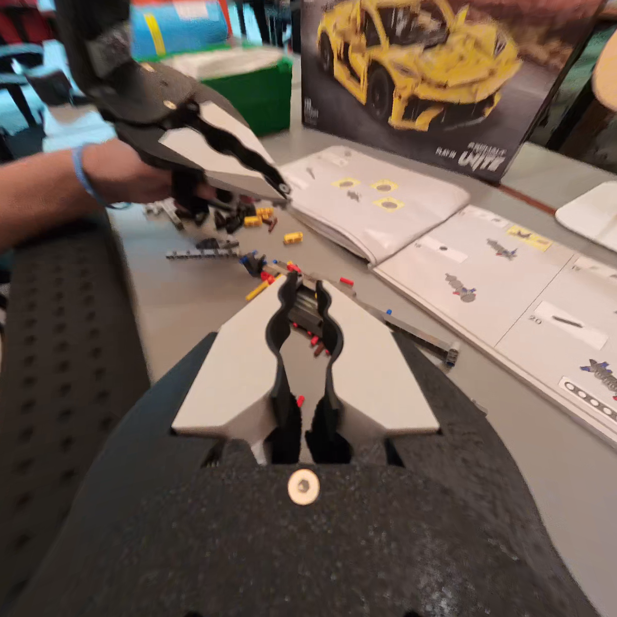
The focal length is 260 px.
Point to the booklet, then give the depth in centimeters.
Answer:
[367, 207], 33.8 centimeters

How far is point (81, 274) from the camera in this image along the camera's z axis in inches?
10.43

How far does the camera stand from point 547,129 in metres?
2.058

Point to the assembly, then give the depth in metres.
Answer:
[305,308], 0.254 metres

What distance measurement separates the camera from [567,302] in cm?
25.1

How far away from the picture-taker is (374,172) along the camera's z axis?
0.409 meters

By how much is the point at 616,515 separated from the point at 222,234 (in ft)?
1.354

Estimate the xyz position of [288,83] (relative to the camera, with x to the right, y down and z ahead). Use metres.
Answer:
(-0.036, -0.404, 0.465)

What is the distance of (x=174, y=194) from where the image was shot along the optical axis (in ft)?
0.764

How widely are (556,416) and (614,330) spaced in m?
0.114

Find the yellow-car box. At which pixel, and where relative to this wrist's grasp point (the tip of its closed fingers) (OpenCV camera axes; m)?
[417,76], offset (0.156, -0.314, 0.216)

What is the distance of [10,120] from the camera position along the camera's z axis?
1.200 meters

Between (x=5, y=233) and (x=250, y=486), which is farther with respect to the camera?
(x=5, y=233)

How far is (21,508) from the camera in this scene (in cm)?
15.1

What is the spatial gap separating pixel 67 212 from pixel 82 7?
0.209m

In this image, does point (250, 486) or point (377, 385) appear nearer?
point (250, 486)

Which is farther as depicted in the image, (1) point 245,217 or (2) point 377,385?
(1) point 245,217

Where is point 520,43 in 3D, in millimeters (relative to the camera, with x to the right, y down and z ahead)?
(241, -301, 294)

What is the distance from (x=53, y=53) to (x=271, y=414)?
1723 millimetres

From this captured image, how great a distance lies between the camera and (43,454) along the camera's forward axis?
16.8 centimetres
